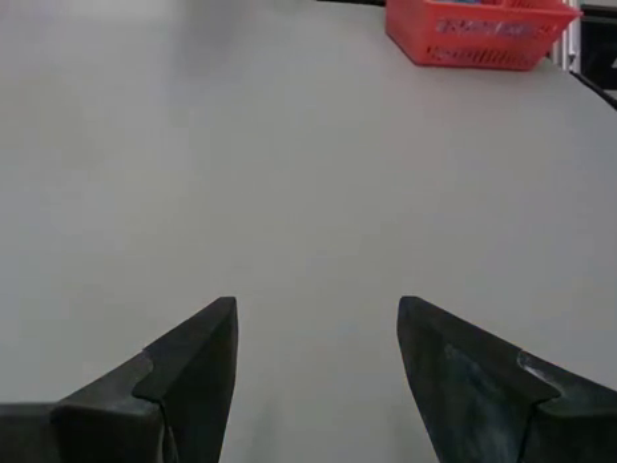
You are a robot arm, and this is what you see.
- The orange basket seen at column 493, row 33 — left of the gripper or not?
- No
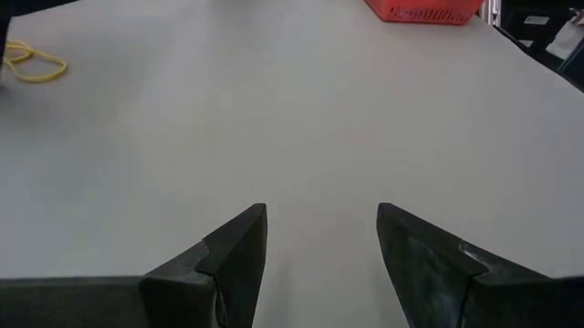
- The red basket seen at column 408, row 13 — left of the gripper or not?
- No
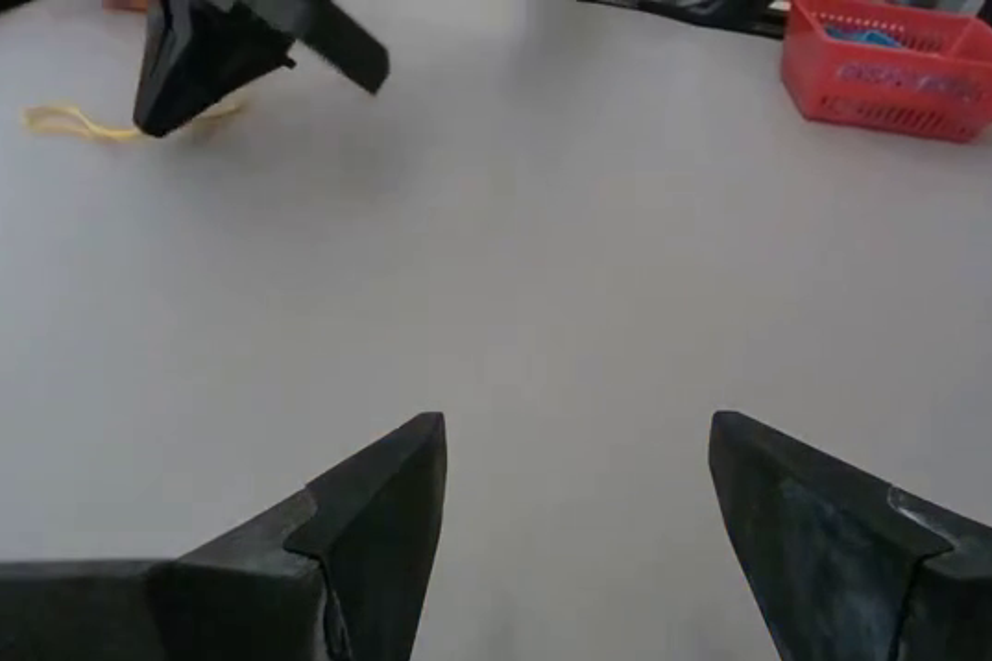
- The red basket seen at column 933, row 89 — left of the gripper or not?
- No
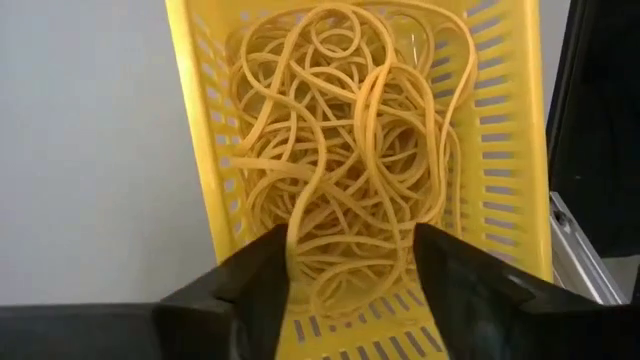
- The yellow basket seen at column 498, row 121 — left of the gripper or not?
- No
